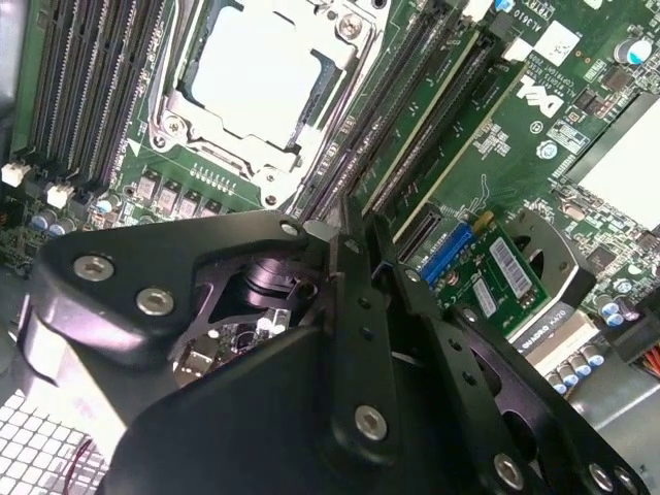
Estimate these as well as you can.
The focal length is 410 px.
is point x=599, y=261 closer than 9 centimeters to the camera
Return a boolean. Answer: False
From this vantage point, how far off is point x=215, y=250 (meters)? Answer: 0.094 meters.
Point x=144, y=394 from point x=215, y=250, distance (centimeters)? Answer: 3.7 centimeters.
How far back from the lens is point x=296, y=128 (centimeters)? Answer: 17.2 centimeters.
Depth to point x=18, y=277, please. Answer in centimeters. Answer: 22.9 centimeters.
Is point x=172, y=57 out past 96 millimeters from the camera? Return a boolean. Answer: True
